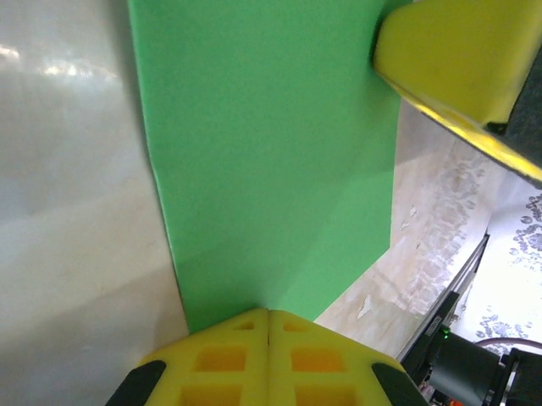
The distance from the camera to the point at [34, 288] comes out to 5 centimeters.
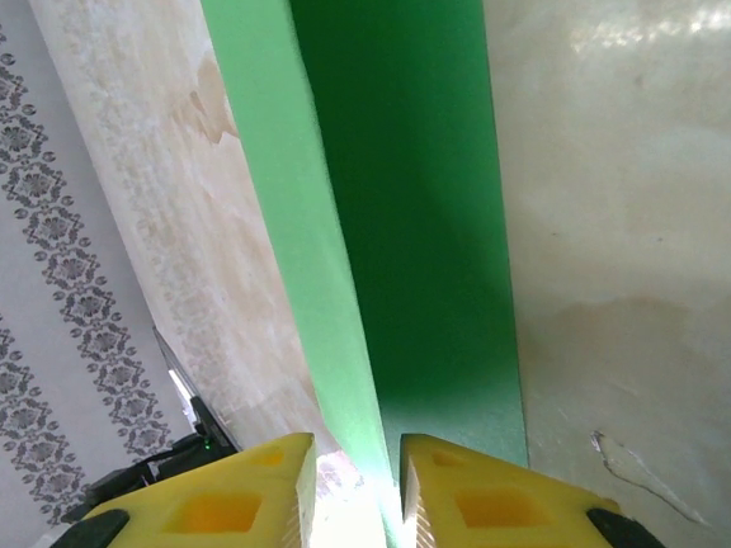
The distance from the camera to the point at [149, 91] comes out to 24 centimeters.
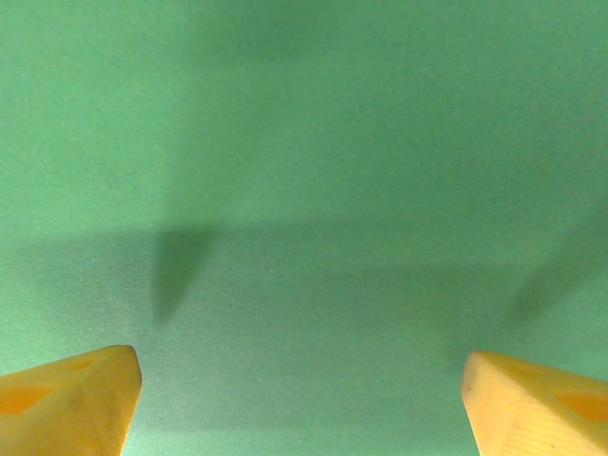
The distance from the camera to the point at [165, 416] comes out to 11 centimeters.
